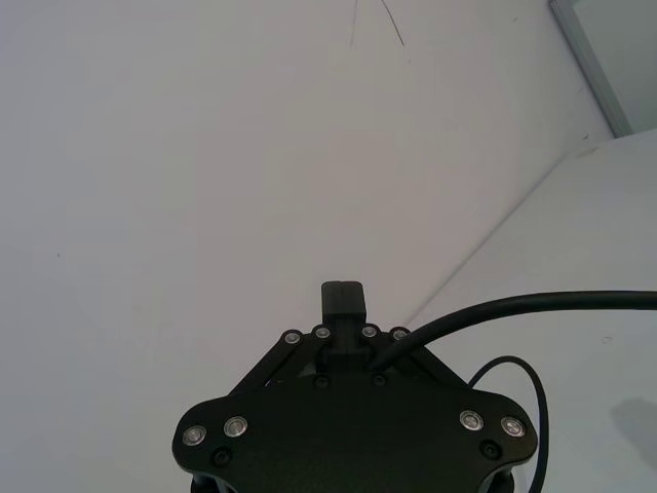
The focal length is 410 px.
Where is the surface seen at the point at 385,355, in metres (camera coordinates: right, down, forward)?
(0.020, 0.036, 0.136)

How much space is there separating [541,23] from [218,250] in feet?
2.246

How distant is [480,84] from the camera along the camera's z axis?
638 mm

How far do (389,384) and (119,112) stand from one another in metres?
0.394

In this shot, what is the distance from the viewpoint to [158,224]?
41.4 cm

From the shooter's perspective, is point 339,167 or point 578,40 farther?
point 578,40

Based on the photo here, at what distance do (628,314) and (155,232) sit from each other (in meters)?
0.460

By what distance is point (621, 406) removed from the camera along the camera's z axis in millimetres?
300

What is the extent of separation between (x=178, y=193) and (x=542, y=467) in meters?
0.401

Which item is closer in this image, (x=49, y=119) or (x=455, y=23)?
(x=49, y=119)

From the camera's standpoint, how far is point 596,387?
1.060ft

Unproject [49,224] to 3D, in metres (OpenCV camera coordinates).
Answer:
(-0.255, -0.022, 0.368)

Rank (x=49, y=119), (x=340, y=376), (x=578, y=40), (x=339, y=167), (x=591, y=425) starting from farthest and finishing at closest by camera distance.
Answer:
1. (x=578, y=40)
2. (x=339, y=167)
3. (x=49, y=119)
4. (x=591, y=425)
5. (x=340, y=376)

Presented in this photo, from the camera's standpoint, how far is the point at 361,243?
53.1 centimetres

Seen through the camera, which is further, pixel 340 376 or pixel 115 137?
pixel 115 137

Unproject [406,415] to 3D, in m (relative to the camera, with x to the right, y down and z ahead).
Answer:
(0.021, 0.045, 0.109)

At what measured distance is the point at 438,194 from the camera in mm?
599

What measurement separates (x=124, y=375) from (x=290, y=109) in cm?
34.2

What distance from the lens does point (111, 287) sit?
39.3 cm

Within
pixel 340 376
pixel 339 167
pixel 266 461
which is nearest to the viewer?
pixel 266 461

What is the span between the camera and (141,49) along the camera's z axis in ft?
1.317

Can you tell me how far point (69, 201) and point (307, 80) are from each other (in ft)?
0.972

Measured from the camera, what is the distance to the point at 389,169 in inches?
21.88
